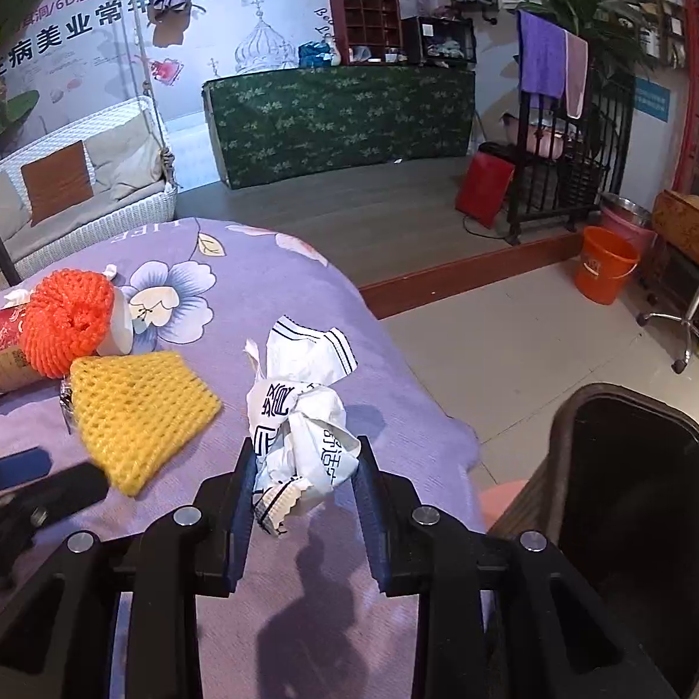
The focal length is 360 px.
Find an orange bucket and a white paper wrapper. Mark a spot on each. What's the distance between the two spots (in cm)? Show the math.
Orange bucket: pixel (608, 259), depth ≈ 104.8 cm
White paper wrapper: pixel (304, 447), depth ≈ 10.5 cm
Gap across the image ≈ 129.0 cm
Depth gap = 104.8 - 10.5 = 94.3 cm
Total distance = sqrt(gap across the image^2 + depth gap^2) = sqrt(129.0^2 + 94.3^2) = 159.8 cm
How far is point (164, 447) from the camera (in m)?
0.180
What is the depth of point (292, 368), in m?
0.138
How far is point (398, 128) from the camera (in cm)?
205.0
